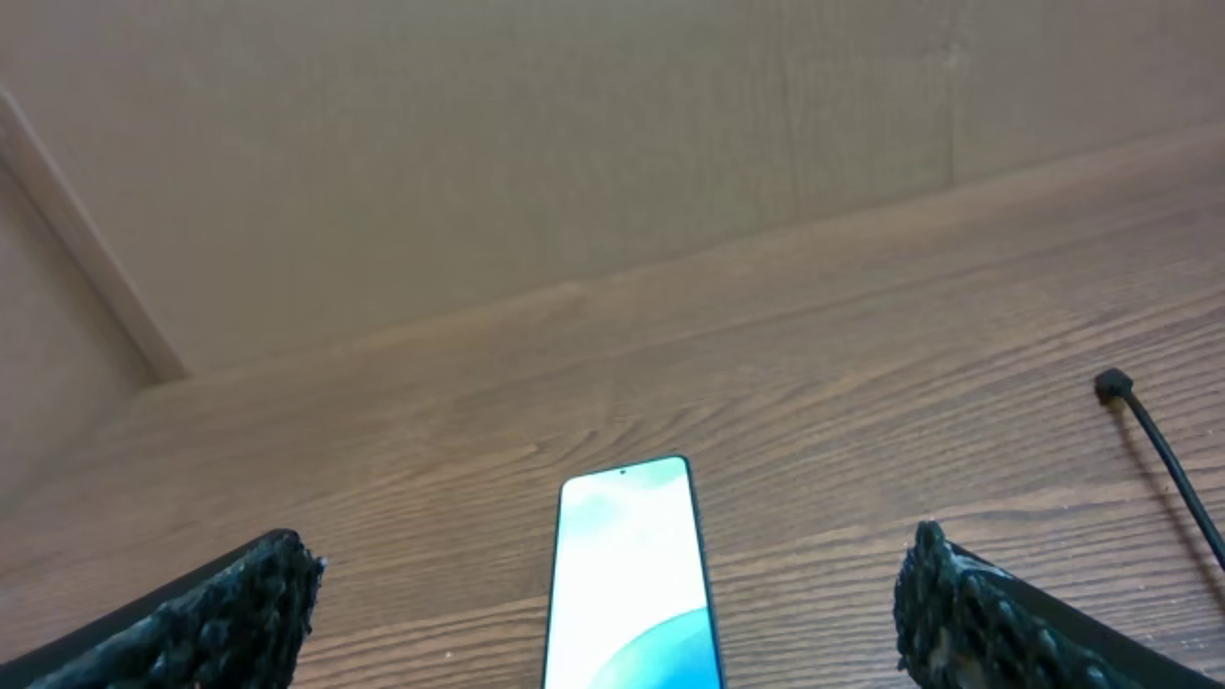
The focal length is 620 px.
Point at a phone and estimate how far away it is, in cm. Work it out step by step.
Location: (632, 603)
Edge pixels: (554, 572), (705, 572)
Span in the image = 705 - 554 = 151 px
True span ≈ 7.4 cm
Distance = focal length * true span / span in the image = 620 * 7.4 / 151 = 30.4 cm
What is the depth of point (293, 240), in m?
0.608
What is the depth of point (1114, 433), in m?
0.299
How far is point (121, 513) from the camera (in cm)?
47.2
